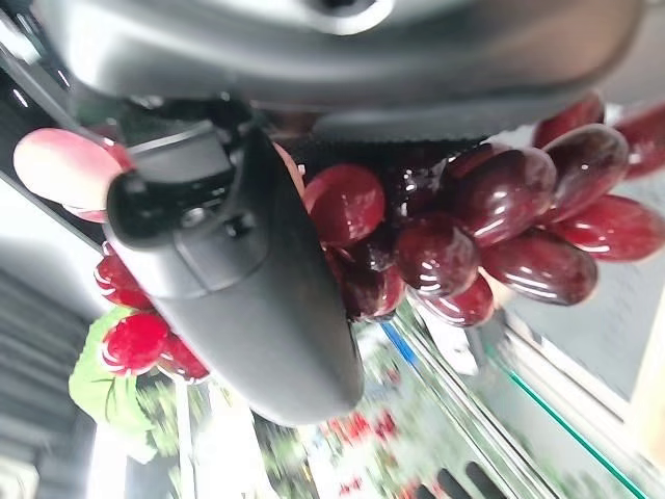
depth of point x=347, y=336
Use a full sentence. Measured from the camera, point x=347, y=336 is 9.3 cm away.
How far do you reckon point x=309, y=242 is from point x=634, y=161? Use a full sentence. A straight line from point x=309, y=242 to point x=634, y=161 would be 11.0 cm long.
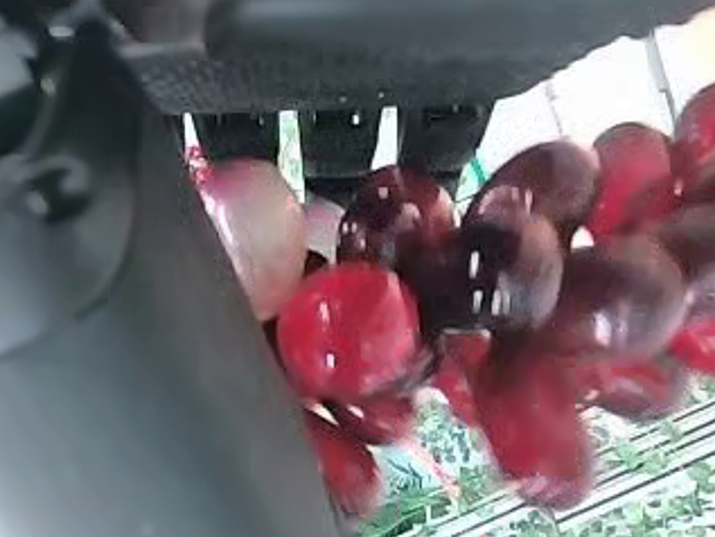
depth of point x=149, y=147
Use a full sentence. Measured from the camera, point x=149, y=147 is 5.9 cm away.
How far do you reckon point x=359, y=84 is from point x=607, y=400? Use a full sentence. A straight line from point x=359, y=84 to point x=607, y=400 would be 7.2 cm long.
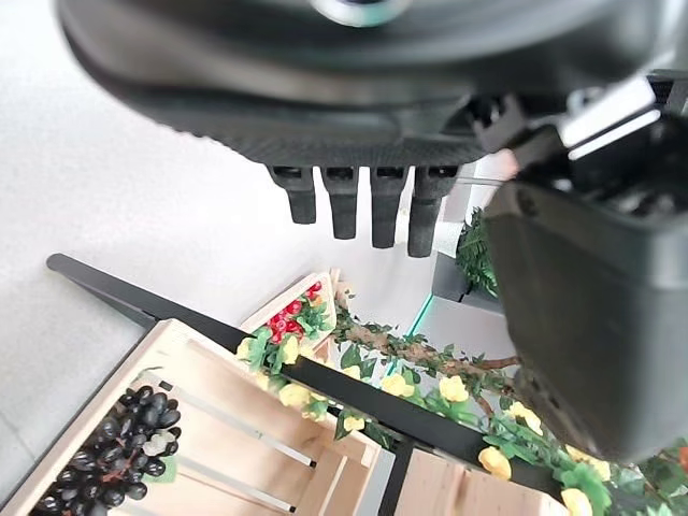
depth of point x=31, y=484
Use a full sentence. Measured from the camera, point x=31, y=484 is 31.1 cm away.
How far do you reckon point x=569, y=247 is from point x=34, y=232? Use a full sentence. A straight line from point x=569, y=247 to point x=34, y=232 would be 79.4 cm long.
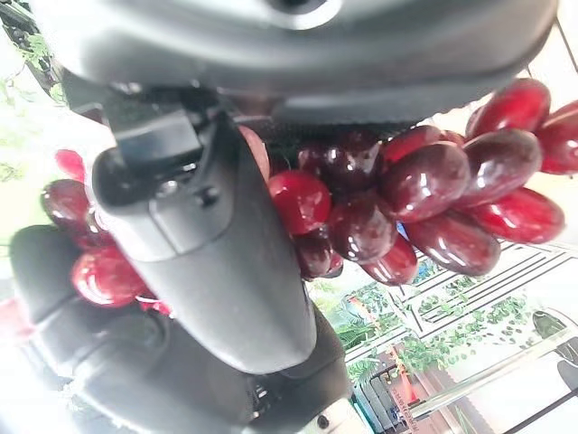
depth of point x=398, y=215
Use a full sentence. Measured from the camera, point x=398, y=215 is 9.1 cm away.
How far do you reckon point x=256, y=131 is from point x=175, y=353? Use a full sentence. A straight line from point x=256, y=131 to point x=175, y=353 would be 10.7 cm long.
